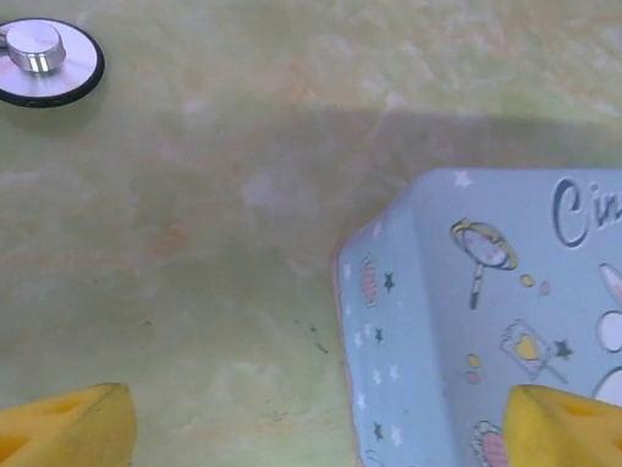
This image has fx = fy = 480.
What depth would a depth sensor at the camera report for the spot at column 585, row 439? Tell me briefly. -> Measured from the camera, the spot at column 585, row 439 is 6.9 cm away.
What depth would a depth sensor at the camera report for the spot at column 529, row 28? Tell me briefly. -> Measured from the camera, the spot at column 529, row 28 is 28.4 cm away.
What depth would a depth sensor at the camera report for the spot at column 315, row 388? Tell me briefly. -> Measured from the camera, the spot at column 315, row 388 is 18.8 cm away.
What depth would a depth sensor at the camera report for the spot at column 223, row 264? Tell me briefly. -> Measured from the camera, the spot at column 223, row 264 is 19.1 cm away.
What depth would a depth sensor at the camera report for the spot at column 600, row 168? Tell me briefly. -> Measured from the camera, the spot at column 600, row 168 is 26.8 cm away.
